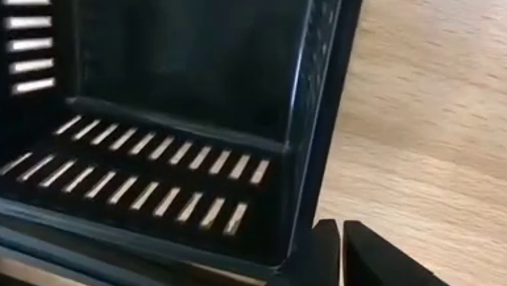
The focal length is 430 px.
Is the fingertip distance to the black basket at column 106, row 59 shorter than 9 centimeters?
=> No.
